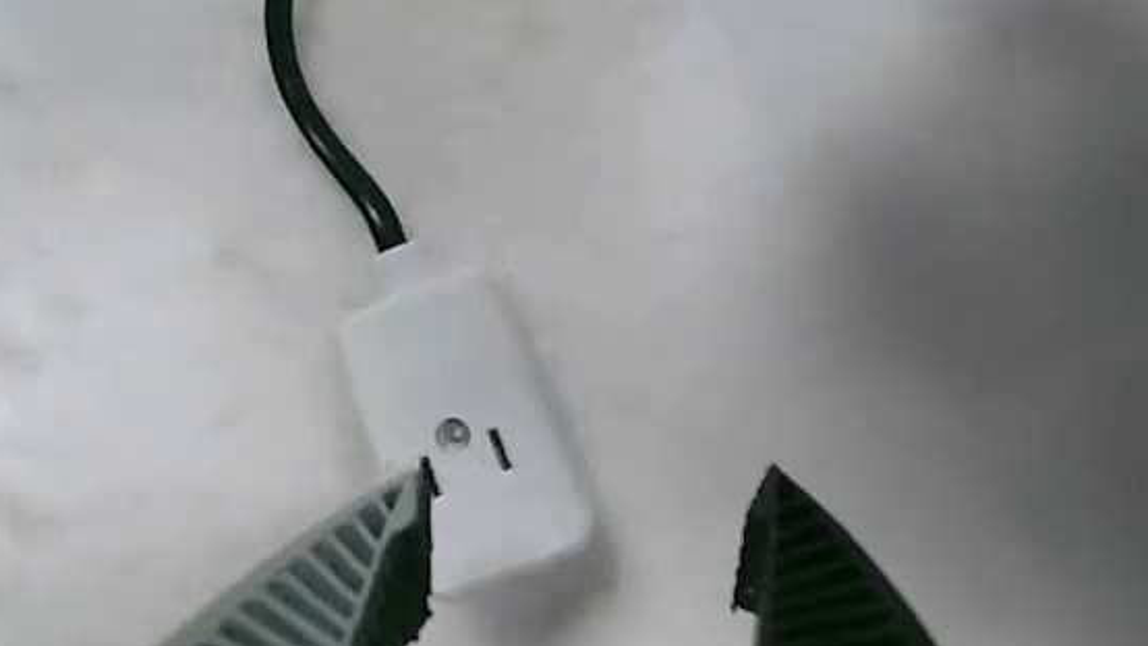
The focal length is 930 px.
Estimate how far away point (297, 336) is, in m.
0.171
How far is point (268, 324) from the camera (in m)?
0.172
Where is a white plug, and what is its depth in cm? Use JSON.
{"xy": [440, 367], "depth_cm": 15.3}
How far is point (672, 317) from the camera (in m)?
0.160
